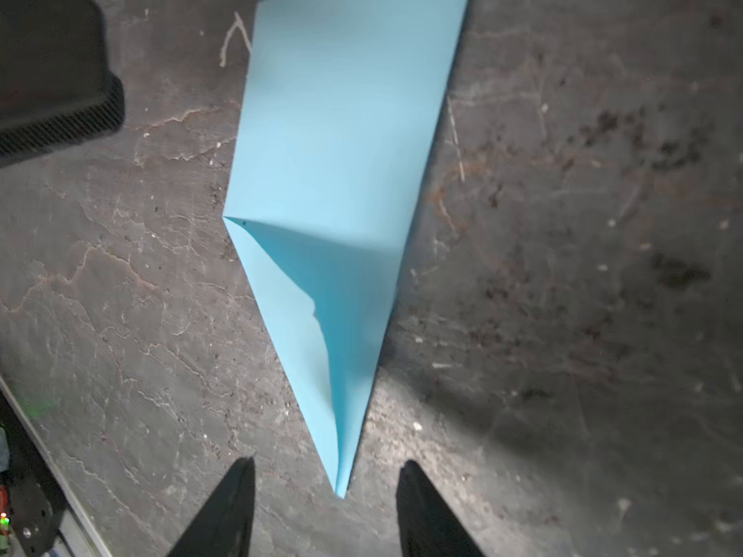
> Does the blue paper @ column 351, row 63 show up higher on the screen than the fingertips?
yep
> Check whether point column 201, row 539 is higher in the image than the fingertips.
nope
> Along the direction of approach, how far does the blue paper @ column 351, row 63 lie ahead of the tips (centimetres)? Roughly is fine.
approx. 10 centimetres
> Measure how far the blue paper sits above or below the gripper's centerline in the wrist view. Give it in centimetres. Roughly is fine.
up: 11 centimetres
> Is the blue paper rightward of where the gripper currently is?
yep
